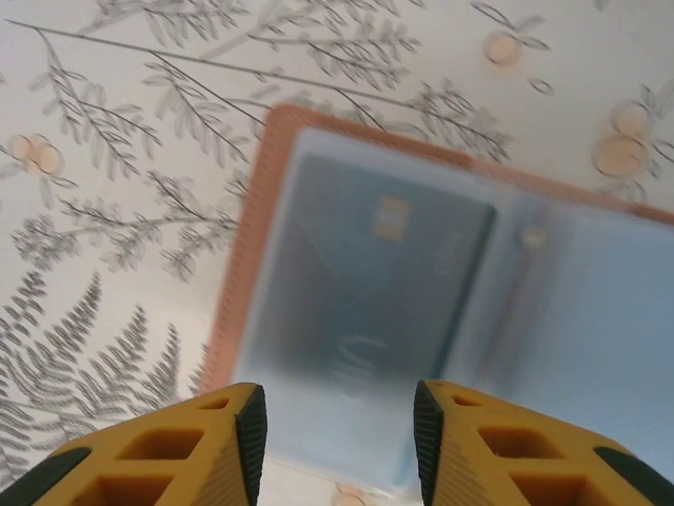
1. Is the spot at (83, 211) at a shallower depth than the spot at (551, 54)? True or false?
False
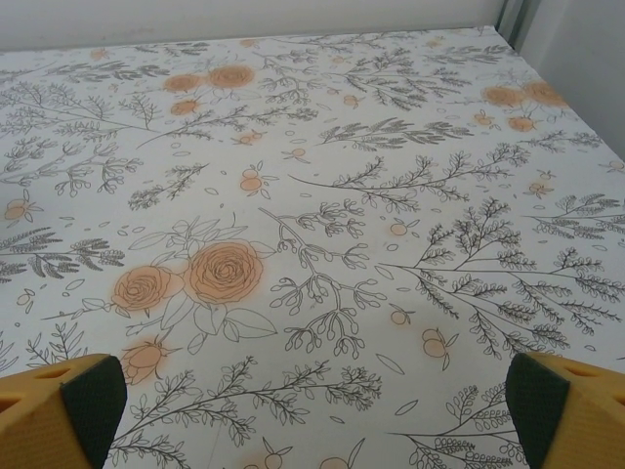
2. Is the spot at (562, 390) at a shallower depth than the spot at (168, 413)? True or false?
True
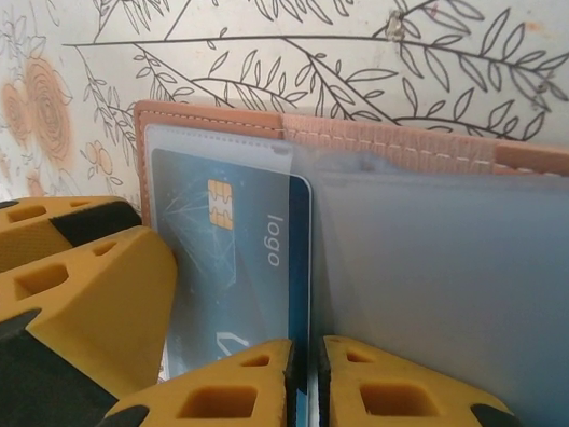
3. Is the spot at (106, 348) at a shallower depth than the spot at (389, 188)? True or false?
False
